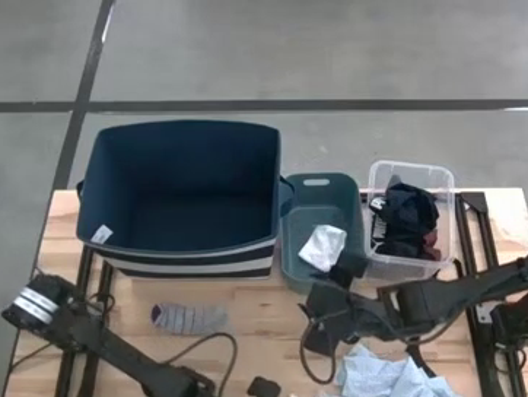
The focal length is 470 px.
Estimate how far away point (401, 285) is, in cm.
71.5
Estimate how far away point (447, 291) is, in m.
0.69
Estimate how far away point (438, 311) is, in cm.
67.8
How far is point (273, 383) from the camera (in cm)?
83.4
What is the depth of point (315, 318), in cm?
75.6
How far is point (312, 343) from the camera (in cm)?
80.2
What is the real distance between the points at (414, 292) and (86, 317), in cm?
48.1
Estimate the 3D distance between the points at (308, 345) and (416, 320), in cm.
20.3
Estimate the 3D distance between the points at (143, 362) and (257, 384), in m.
0.23
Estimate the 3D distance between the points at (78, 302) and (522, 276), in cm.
63.7
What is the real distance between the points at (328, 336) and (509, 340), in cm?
37.7
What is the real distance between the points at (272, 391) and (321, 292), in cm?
21.1
